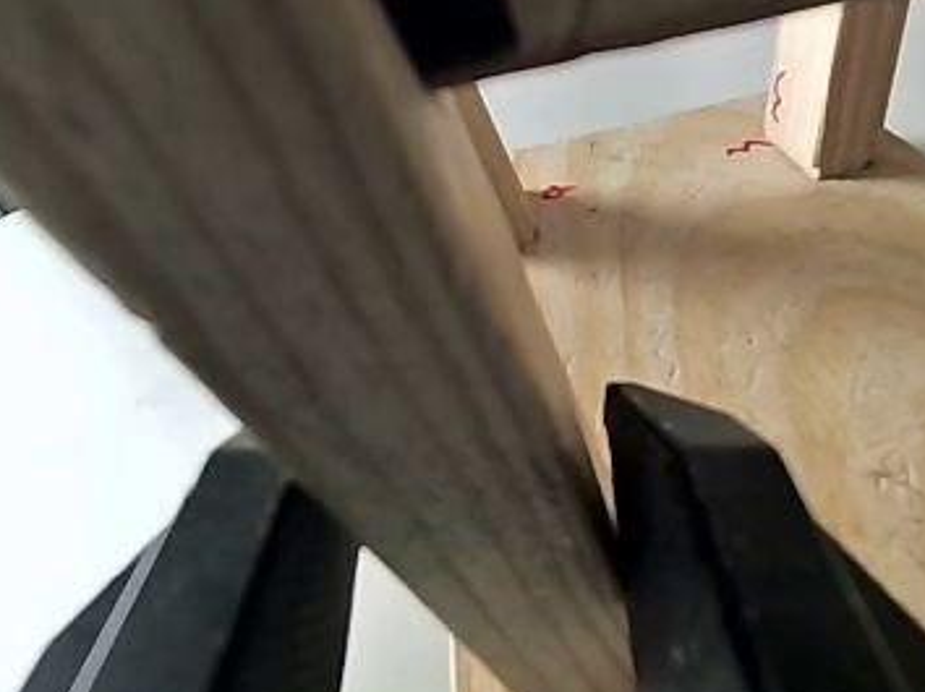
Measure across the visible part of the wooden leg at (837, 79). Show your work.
Actual size ≈ 3.3 cm
Edges: (777, 67), (890, 90)
Size in the image = √((890 - 777)² + (90 - 67)²) = 115 px
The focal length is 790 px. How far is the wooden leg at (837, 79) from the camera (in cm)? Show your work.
Distance = focal length × actual size / size in the image = 790 × 3.3 / 115 = 22.7 cm
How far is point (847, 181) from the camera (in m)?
0.235
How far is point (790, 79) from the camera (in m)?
0.242
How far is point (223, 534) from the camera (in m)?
0.066
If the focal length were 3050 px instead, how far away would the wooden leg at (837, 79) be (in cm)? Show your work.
Distance = focal length × actual size / size in the image = 3050 × 3.3 / 115 = 87.5 cm
